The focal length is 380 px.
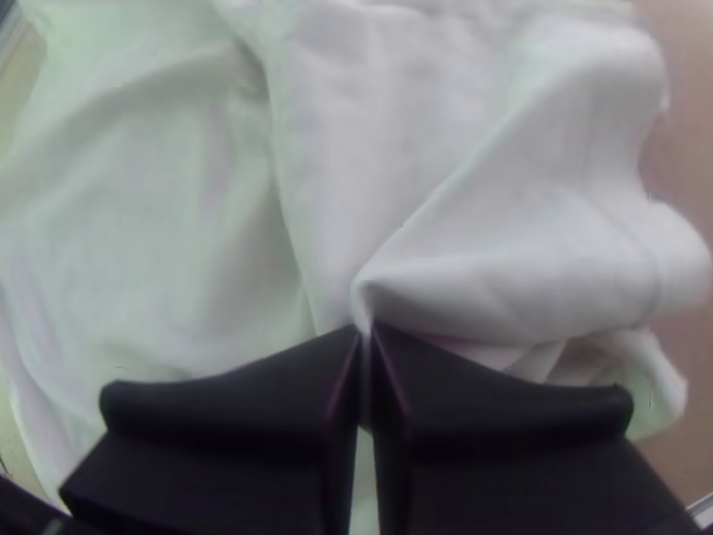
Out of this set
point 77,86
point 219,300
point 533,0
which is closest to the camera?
point 533,0

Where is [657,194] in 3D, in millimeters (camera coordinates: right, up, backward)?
(119, 26, -112)

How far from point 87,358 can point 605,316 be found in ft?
0.90

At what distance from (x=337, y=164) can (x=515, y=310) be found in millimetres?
74

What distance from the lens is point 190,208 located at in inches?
7.02

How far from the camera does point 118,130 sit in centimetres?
20.5

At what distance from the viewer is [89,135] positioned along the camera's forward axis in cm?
21.6

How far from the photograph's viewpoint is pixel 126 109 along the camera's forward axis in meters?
0.20

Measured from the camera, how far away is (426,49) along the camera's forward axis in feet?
0.43

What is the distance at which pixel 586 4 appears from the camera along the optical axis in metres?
0.11

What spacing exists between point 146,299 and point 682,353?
25.5 cm

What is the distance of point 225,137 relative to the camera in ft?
0.57

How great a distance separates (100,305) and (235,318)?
109 millimetres

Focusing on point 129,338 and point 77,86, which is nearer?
point 129,338

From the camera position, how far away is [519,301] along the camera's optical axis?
10.0 cm

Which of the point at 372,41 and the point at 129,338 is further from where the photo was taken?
the point at 129,338

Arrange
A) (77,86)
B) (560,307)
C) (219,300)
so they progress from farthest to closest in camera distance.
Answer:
(77,86), (219,300), (560,307)

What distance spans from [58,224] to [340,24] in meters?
0.25

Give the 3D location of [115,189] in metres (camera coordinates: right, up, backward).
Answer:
(-0.152, 0.045, -0.199)

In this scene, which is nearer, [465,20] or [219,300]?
[465,20]

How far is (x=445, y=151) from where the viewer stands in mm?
123

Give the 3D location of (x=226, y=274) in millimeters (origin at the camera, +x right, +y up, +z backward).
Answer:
(-60, -4, -169)

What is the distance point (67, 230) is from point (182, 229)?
12.7 centimetres
